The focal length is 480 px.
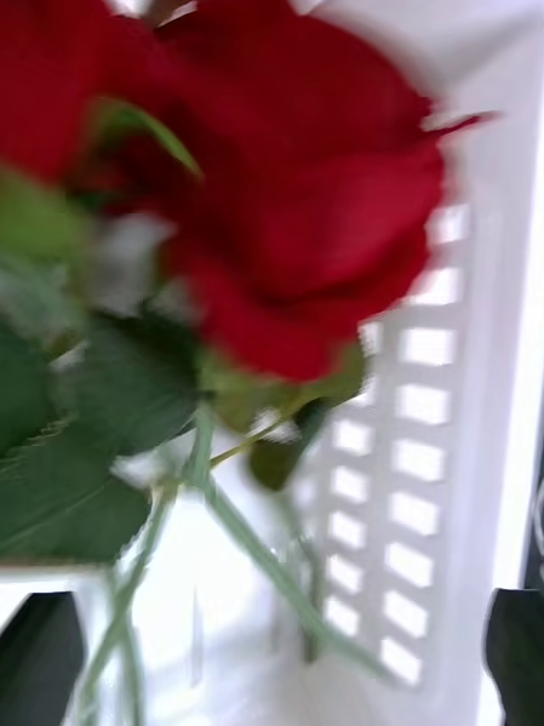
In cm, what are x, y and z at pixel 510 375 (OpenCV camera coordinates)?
(8.6, 0.4, 17.0)

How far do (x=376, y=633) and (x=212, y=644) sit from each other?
0.275 ft

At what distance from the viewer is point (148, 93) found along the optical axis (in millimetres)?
118

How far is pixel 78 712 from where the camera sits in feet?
0.651

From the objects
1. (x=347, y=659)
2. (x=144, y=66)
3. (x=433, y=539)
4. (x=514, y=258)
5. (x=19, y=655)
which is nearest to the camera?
(x=19, y=655)

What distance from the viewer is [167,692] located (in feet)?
0.733

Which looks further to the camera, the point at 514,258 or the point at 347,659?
the point at 347,659

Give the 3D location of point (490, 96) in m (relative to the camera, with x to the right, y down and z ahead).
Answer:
(0.077, -0.094, 0.167)

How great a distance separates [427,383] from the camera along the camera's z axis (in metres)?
0.200

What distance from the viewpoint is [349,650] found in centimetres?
25.6

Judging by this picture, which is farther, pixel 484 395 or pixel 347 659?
pixel 347 659

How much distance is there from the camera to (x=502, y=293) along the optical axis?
0.171m

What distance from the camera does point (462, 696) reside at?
201 mm

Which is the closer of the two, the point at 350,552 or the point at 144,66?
the point at 144,66

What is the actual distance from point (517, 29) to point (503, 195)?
5.0 centimetres

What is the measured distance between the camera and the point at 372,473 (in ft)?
0.763

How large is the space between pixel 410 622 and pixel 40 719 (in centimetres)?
18.9

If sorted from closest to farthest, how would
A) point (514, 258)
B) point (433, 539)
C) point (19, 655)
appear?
point (19, 655) → point (514, 258) → point (433, 539)

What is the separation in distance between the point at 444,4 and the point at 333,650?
0.979 ft

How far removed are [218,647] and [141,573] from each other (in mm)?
67

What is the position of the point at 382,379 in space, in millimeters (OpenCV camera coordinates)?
(52, 8, 223)

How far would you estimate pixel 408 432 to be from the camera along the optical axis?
0.211 metres
